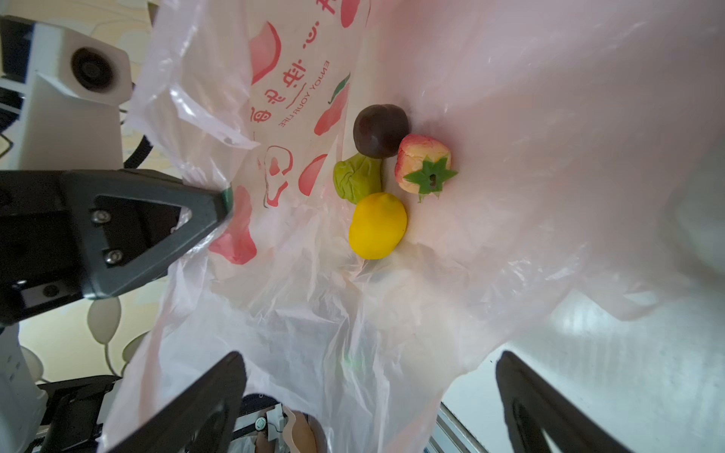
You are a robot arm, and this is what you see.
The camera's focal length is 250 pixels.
Which direction should the gripper move sideways to line up with the plum seen at (381, 128)?
Right

To drag the lemon seen at (378, 225) across to the plum seen at (381, 128), does it go up or down in the image?
Up

is the robot hand on the right or left of the lemon seen at (378, 225) in this shot?
Left

Assess: does a 3 inches forward motion of the gripper take the fingertips past the plum seen at (381, 128)? (Y/N)
N

Based on the image, should the gripper go left or right to retreat from the green fruit seen at (356, 173)?
Right

